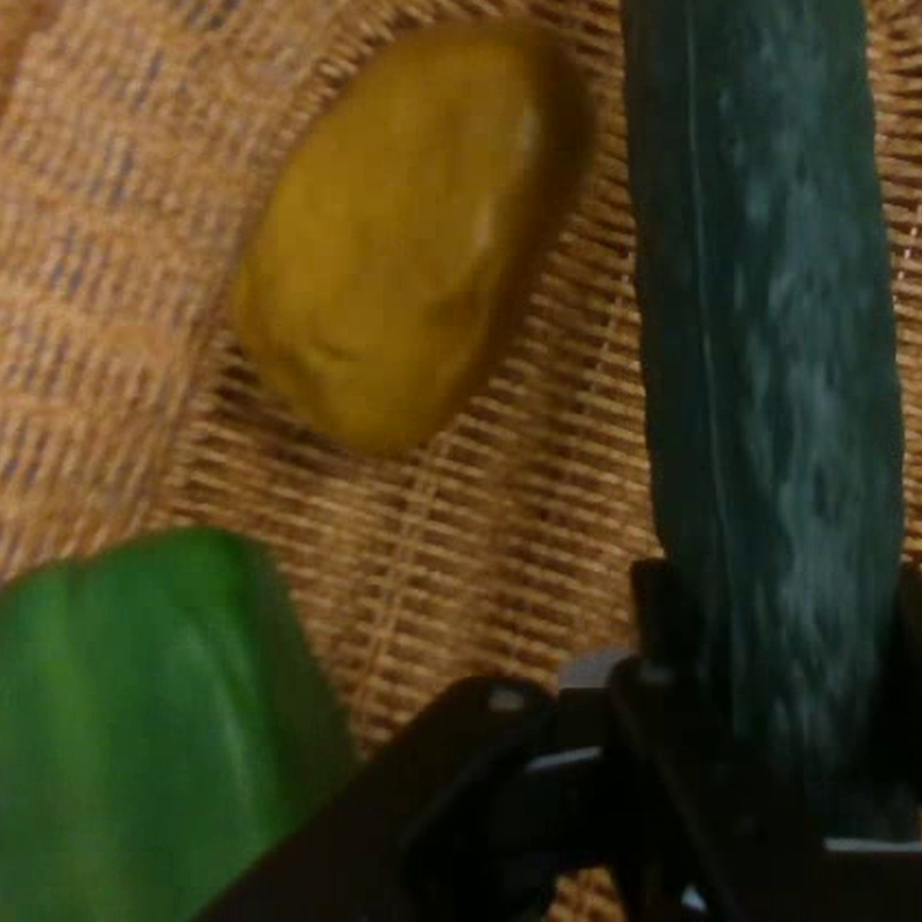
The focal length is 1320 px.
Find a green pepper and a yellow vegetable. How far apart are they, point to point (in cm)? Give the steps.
Green pepper: pixel (152, 730), depth ≈ 23.6 cm
Yellow vegetable: pixel (423, 198), depth ≈ 26.1 cm
Gap across the image ≈ 10.8 cm
Depth gap = 26.1 - 23.6 = 2.5 cm
Distance = √(gap across the image² + depth gap²) = √(10.8² + 2.5²) = 11.1 cm
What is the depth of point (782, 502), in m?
0.147
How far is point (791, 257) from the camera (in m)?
0.149
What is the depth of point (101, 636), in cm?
24.2
